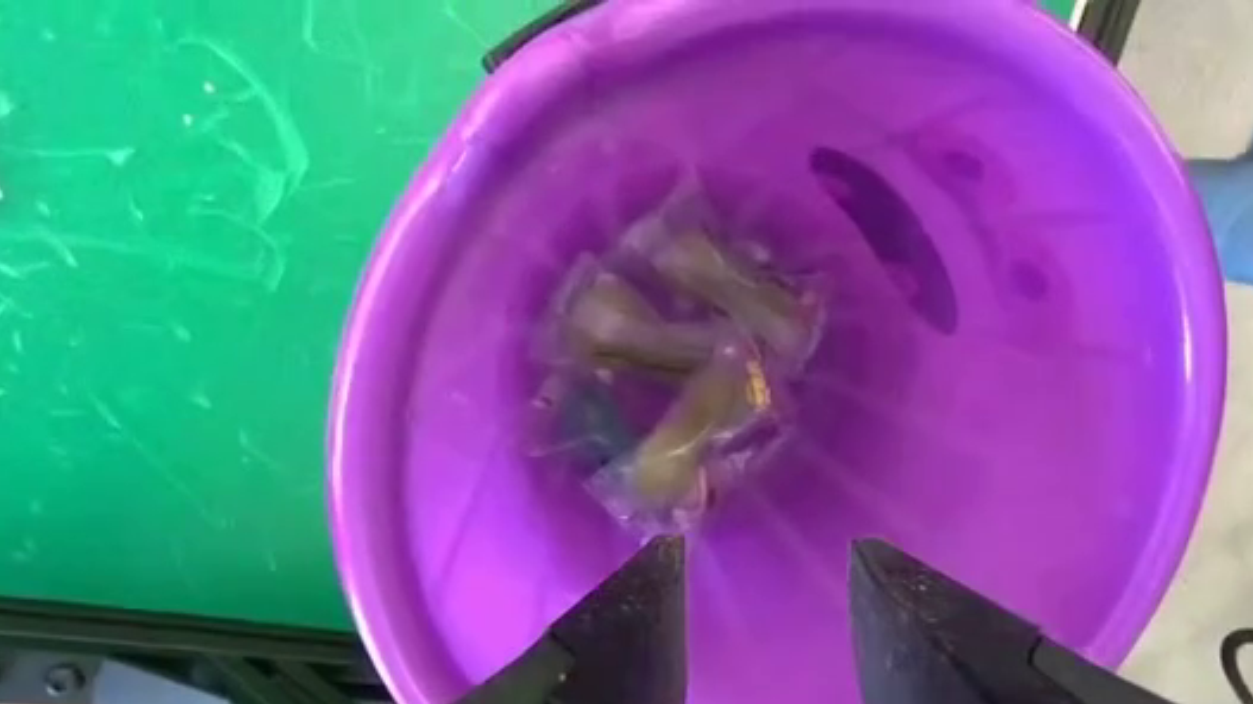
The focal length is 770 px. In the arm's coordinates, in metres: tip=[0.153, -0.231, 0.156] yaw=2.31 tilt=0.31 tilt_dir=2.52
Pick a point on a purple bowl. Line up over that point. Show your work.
Purple bowl: at (792, 357)
Going straight down, the gripper lands at: (600, 376)
Error right in the picture ≈ 0.062 m
Error up in the picture ≈ 0.003 m
Picture right, in the arm's axes = (cos(yaw), sin(yaw)) = (cos(2.31), sin(2.31)) = (-0.674, 0.739)
Picture up, in the arm's axes = (-sin(yaw), cos(yaw)) = (-0.739, -0.674)
Move = error right × picture right + error up × picture up = 0.062 × (-0.674, 0.739) + 0.003 × (-0.739, -0.674) = (-0.044, 0.044) m
Goal = tip + move = (0.153, -0.231) + (-0.044, 0.044) = (0.109, -0.187) m
Distance to move = √((-0.044)² + 0.044²) = 0.062 m
Already lined up (within 0.02 m)? 0.062 ≥ 0.02, so no
